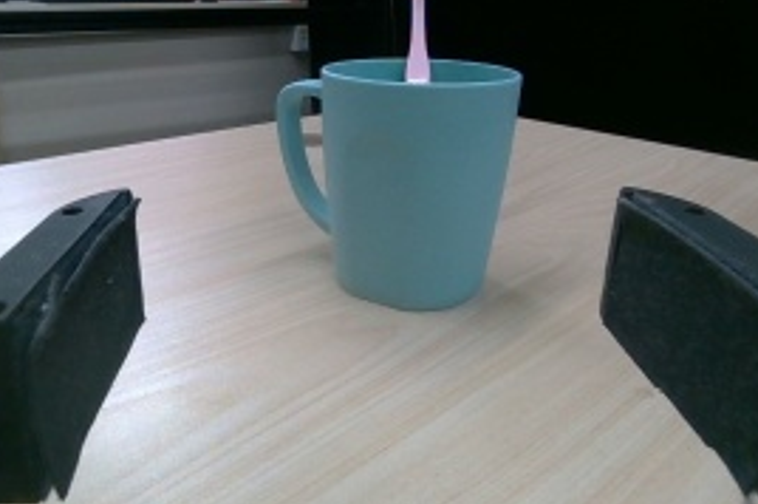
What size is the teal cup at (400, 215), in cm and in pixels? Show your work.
Actual span ~ 12.3 cm
Edge pixels: (400, 60), (400, 307)
Span in the image = 307 - 60 = 247 px
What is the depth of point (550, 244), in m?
0.34
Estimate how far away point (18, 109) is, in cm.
137.7
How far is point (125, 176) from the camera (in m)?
0.46
